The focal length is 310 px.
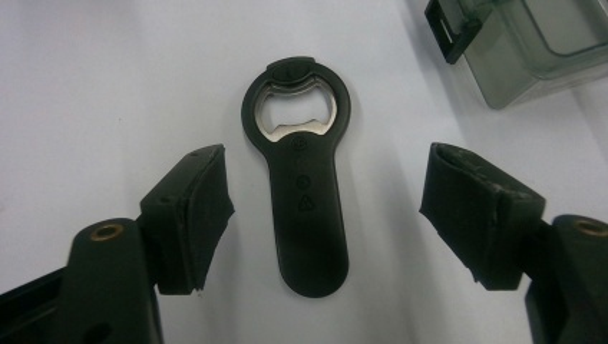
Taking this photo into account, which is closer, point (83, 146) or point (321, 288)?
point (321, 288)

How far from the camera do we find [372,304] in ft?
0.381

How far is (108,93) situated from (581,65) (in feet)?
0.607

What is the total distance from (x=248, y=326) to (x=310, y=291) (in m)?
0.029

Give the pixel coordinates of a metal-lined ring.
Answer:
(301, 178)

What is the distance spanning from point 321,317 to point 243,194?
0.057 m

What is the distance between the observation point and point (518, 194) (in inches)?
2.61

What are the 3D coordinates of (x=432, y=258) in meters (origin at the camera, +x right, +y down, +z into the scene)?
(0.049, 0.033, 0.118)

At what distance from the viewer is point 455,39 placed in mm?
119

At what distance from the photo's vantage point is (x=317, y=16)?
146mm

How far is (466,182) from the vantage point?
77 mm

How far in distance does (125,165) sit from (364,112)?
0.358 ft

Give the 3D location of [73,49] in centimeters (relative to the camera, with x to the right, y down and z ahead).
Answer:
(-11.7, -6.3, 15.8)

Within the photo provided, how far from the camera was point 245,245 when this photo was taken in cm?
12.6

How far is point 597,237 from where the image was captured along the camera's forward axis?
6.1cm

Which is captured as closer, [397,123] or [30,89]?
[397,123]

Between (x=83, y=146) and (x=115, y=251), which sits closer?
(x=115, y=251)

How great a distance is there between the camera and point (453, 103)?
130mm
